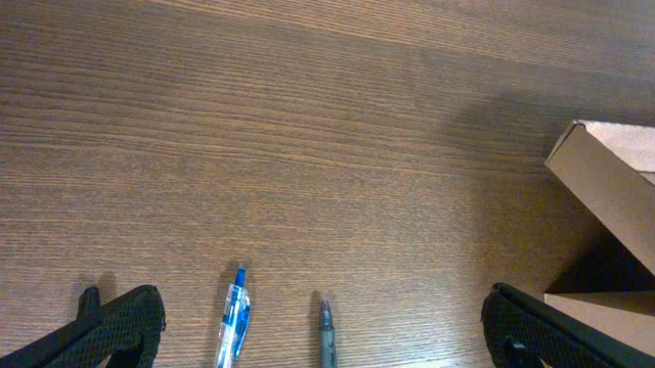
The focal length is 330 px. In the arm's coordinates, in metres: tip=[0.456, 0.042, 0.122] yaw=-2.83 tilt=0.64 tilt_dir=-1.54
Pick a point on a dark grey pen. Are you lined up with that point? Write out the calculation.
Dark grey pen: at (325, 330)
Spot straight below the gripper: (288, 264)
Error right in the image ~ 0.025 m
Error up in the image ~ -0.043 m
Image right, in the arm's axes = (cos(yaw), sin(yaw)) = (cos(-2.83), sin(-2.83)) = (-0.952, -0.307)
Image up, in the arm's axes = (-sin(yaw), cos(yaw)) = (0.307, -0.952)
Move = error right * image right + error up * image up = 0.025 * (-0.952, -0.307) + (-0.043) * (0.307, -0.952) = (-0.037, 0.033) m
Goal = tip + move = (0.456, 0.042) + (-0.037, 0.033) = (0.419, 0.075) m
Length of the move = sqrt((-0.037)**2 + 0.033**2) = 0.050 m
Lined up (within 0.02 m)? 0.050 >= 0.02, so no
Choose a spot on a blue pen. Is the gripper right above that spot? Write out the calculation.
Blue pen: at (235, 322)
Spot straight below the gripper: (288, 264)
Error right in the image ~ -0.032 m
Error up in the image ~ -0.035 m
Image right, in the arm's axes = (cos(yaw), sin(yaw)) = (cos(-2.83), sin(-2.83)) = (-0.952, -0.307)
Image up, in the arm's axes = (-sin(yaw), cos(yaw)) = (0.307, -0.952)
Move = error right * image right + error up * image up = -0.032 * (-0.952, -0.307) + (-0.035) * (0.307, -0.952) = (0.020, 0.043) m
Goal = tip + move = (0.456, 0.042) + (0.020, 0.043) = (0.476, 0.085) m
Length of the move = sqrt(0.020**2 + 0.043**2) = 0.047 m
Lined up (within 0.02 m)? 0.047 >= 0.02, so no
